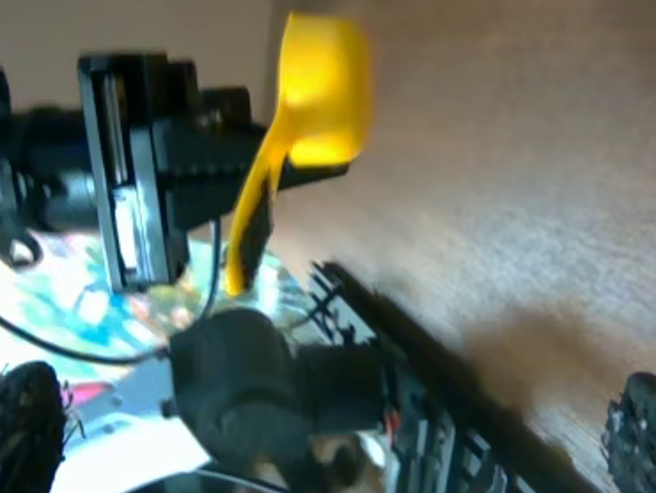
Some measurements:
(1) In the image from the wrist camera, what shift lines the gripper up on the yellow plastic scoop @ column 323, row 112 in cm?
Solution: left by 0.9, up by 0.3
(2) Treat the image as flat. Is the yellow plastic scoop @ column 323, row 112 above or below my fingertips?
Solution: above
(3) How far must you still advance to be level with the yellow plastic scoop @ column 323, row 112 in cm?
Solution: 14.5
